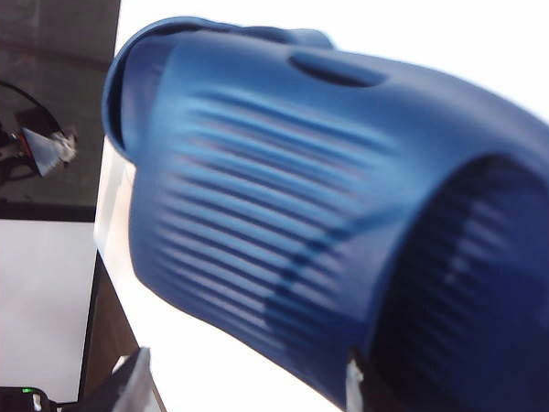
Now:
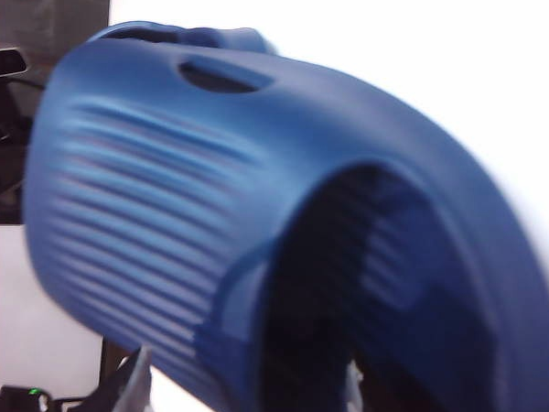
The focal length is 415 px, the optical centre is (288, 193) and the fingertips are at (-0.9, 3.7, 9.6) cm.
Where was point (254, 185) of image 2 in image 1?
[387, 171]
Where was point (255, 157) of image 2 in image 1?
[387, 145]
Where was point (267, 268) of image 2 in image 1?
[395, 248]
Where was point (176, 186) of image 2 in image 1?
[301, 170]
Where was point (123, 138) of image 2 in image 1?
[247, 125]
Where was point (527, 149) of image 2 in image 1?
out of view
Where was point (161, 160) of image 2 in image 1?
[285, 146]
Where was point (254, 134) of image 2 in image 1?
[380, 124]
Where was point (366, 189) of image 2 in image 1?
[470, 177]
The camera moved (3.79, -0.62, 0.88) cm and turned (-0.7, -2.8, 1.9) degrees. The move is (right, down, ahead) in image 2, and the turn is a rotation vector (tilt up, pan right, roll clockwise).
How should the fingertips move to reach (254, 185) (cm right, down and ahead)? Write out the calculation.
Match in image 1: (387, 171)
Lens distortion: small
Corrected for the turn = (387, 171) rotated by (0.7, 2.8, -1.9) degrees = (408, 162)
Parallax in x = 408 - 254 = 154 px
Pixels from centre = 408 - 288 = 120 px
Depth = (focal length · move right - pixels from centre · move ahead) / parallax = (415 · 3.79 - 120 · 0.88) / 154 = (1572.85 - 105.6) / 154 = 1467.25 / 154 = 9.5 cm
Right of the camera = (x - centre x) · depth / focal length = (254 - 288) · 9.5 / 415 = -0.8 cm
Down from the camera = (y - centre y) · depth / focal length = (185 - 193) · 9.5 / 415 = -0.2 cm
From the fingertips = (right, down, depth) - fingertips = (-0.8, -0.2, 9.5) - (-0.9, 3.7, 9.6) = (0.1, -3.9, -0.1) cm
Between the fingers? no
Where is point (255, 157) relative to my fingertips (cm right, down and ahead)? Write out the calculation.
Match in image 1: (387, 145)
Lens distortion: small
Corrected for the turn = (387, 145) rotated by (0.7, 2.8, -1.9) degrees = (407, 136)
Parallax in x = 407 - 255 = 152 px
Pixels from centre = 407 - 288 = 119 px
Depth = (focal length · move right - pixels from centre · move ahead) / parallax = (415 · 3.79 - 119 · 0.88) / 152 = (1572.85 - 104.72) / 152 = 1468.13 / 152 = 9.7 cm
Right of the camera = (x - centre x) · depth / focal length = (255 - 288) · 9.7 / 415 = -0.8 cm
Down from the camera = (y - centre y) · depth / focal length = (157 - 193) · 9.7 / 415 = -0.8 cm
From the fingertips = (right, down, depth) - fingertips = (-0.8, -0.8, 9.7) - (-0.9, 3.7, 9.6) = (0.1, -4.5, 0.1) cm
Between the fingers? no
